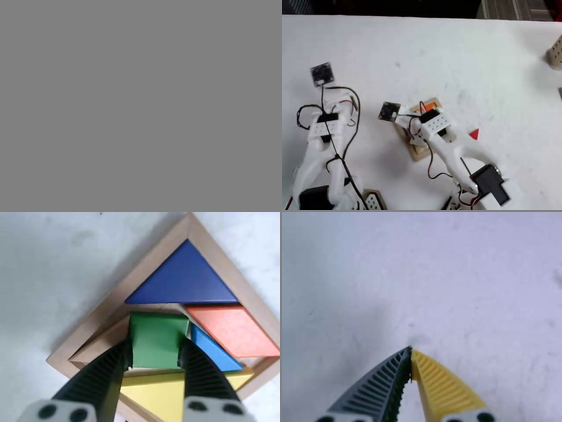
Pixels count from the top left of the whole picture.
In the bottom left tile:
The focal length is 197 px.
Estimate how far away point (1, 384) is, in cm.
16.4
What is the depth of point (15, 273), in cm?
12.5
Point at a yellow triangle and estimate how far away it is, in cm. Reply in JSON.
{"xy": [153, 391], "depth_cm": 16.3}
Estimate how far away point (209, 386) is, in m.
0.09
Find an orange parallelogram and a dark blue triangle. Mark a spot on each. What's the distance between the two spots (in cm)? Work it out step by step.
Orange parallelogram: at (231, 330), depth: about 14.0 cm
Dark blue triangle: at (183, 282), depth: about 12.2 cm
Offset across the image: about 4.9 cm
Depth offset = 14.0 - 12.2 = 1.8 cm
Distance = sqrt(offset across the image^2 + depth offset^2) = sqrt(4.9^2 + 1.8^2) = 5.2 cm
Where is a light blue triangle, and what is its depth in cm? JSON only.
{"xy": [214, 352], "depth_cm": 14.9}
